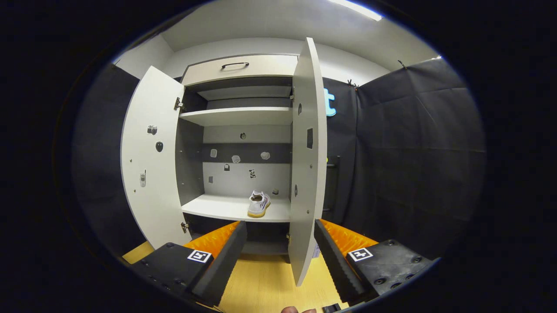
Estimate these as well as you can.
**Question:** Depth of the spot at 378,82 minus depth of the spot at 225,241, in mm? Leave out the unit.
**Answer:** 647

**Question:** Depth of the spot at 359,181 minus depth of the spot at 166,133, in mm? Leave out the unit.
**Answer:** 641

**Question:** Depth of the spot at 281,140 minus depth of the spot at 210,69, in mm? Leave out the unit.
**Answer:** 341

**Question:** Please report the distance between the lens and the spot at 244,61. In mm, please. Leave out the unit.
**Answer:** 432

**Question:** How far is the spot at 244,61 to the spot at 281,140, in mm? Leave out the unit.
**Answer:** 498

